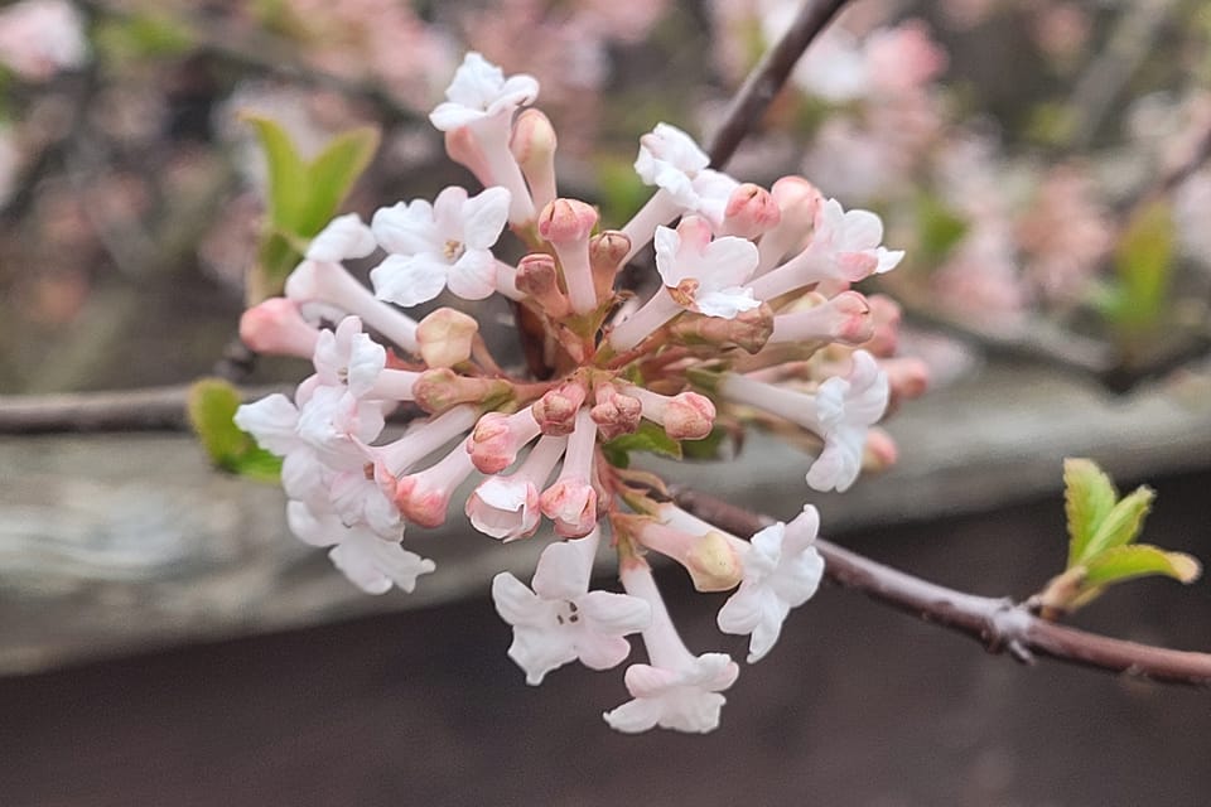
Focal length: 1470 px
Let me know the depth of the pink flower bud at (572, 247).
about 10.8cm

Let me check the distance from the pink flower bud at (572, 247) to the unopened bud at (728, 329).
about 1.3cm

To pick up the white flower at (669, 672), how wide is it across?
about 1.0cm

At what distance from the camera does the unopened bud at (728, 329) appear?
about 10.9cm

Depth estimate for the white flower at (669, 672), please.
about 10.5cm

